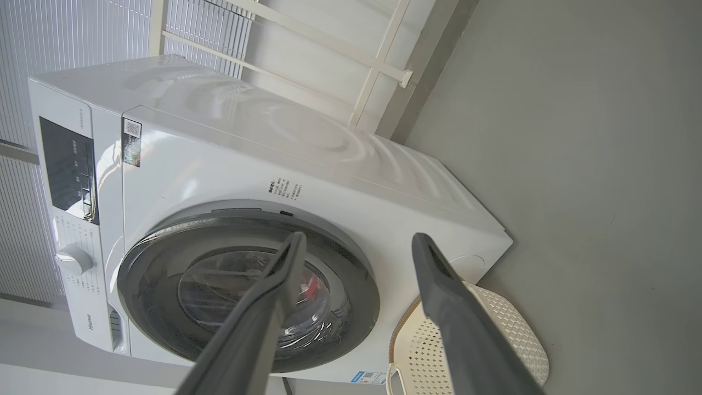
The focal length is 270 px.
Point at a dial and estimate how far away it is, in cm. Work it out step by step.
Position in the image: (71, 258)
Opposite edges: (66, 245), (82, 273)
Span in pixels = sqrt((82 - 66)^2 + (273 - 245)^2) = 32 px
Physical span ≈ 5.8 cm
Distance = focal length * physical span / span in pixels = 270 * 5.8 / 32 = 48.9 cm
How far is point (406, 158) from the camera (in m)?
0.662
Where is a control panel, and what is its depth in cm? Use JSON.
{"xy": [68, 164], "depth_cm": 37.9}
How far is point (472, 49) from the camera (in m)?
0.840
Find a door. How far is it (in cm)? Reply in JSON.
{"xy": [357, 306], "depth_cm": 52.2}
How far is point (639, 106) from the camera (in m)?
0.384
